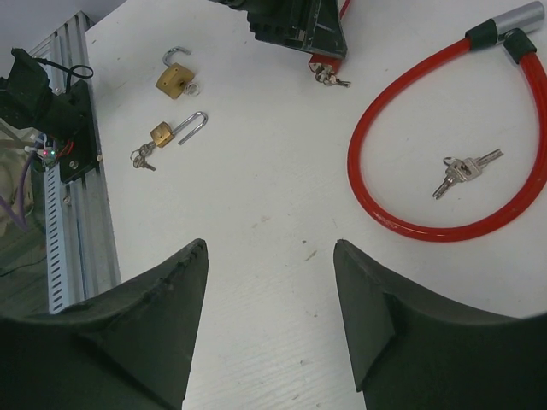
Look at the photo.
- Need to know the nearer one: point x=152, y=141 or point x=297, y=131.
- point x=297, y=131
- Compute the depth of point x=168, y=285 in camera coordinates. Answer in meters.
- approx. 0.093 m
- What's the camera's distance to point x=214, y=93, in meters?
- approx. 0.456 m
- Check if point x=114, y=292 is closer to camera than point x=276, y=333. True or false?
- true
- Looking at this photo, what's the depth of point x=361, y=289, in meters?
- approx. 0.103 m
